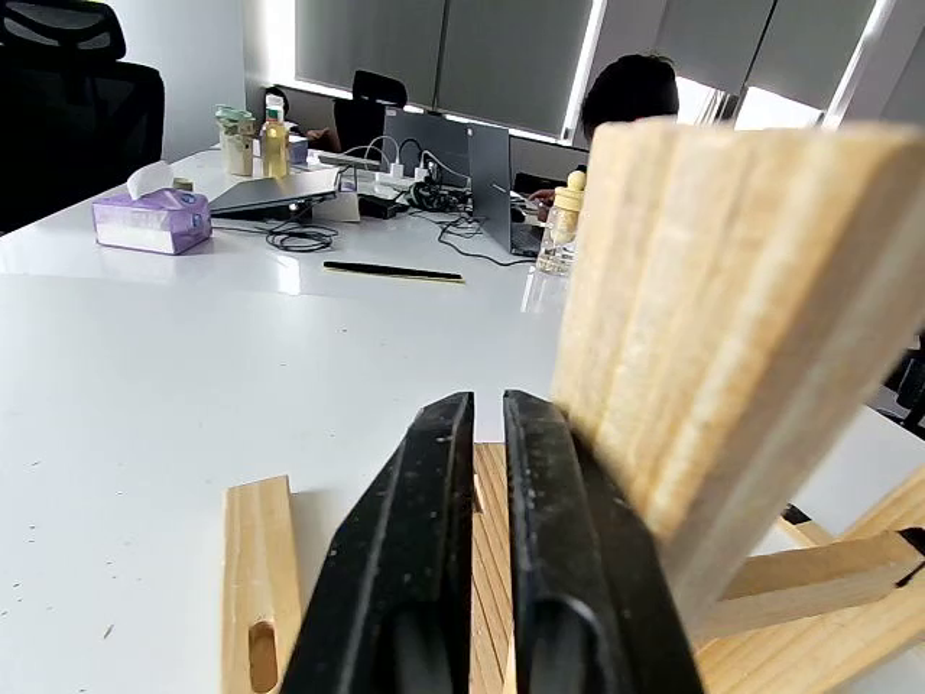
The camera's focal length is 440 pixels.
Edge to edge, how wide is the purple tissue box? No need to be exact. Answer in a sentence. I'd say 7 cm.
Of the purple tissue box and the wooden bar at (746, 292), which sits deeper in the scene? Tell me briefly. Looks like the purple tissue box.
